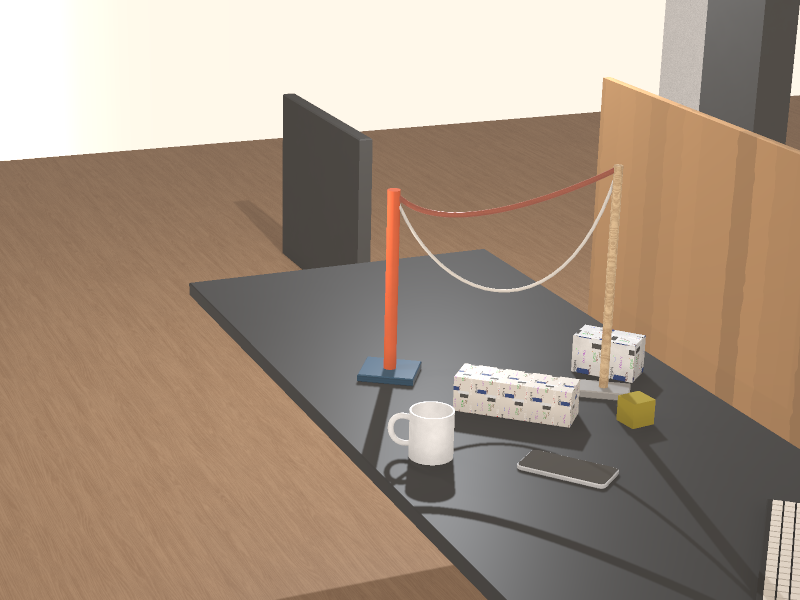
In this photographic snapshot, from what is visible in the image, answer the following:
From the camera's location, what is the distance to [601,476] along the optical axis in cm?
279.8

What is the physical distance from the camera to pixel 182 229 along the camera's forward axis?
6.249 metres

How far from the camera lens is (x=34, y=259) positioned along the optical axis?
5.877 meters

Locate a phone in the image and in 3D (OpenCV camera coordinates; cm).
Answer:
[568,469], at (28.0, 28.1, 282.1)

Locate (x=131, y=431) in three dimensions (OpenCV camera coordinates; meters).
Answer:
(-0.715, 0.350, 4.524)

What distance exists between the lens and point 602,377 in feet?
10.291

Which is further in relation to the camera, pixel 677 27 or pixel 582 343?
pixel 677 27

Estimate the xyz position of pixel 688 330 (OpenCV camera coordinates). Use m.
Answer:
(0.640, 0.068, 3.770)

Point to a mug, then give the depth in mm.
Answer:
[428,432], 2823 mm

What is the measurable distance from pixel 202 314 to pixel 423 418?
8.748 ft

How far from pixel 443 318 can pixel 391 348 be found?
35.3cm

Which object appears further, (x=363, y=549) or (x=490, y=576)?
(x=363, y=549)

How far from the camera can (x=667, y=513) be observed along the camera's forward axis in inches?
106.06

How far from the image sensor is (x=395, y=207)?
3098 mm

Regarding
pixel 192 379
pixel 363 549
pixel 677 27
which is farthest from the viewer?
pixel 677 27

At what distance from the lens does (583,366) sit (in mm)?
3244

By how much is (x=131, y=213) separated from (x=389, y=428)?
3.736 m

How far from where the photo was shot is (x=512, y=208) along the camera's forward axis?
306.6 centimetres

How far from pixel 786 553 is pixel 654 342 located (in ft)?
4.579
